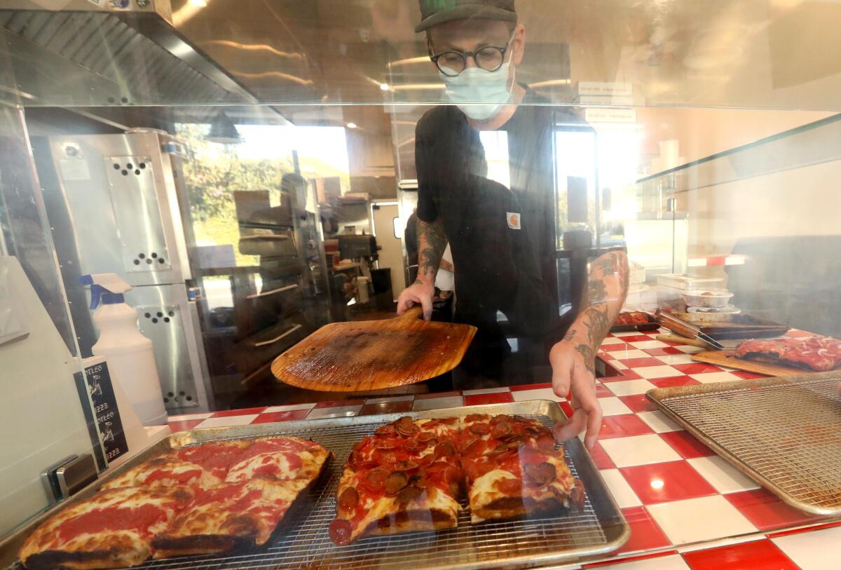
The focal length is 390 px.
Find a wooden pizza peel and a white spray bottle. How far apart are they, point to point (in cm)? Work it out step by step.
Wooden pizza peel: pixel (374, 354), depth: about 71.4 cm
White spray bottle: pixel (126, 347), depth: about 66.3 cm
Offset in the image plane: about 42.1 cm
Depth offset = 71.4 - 66.3 = 5.1 cm
Straight-line distance = sqrt(offset in the image plane^2 + depth offset^2) = sqrt(42.1^2 + 5.1^2) = 42.4 cm
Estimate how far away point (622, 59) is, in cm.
58.7
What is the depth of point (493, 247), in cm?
84.4
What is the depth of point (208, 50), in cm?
53.7
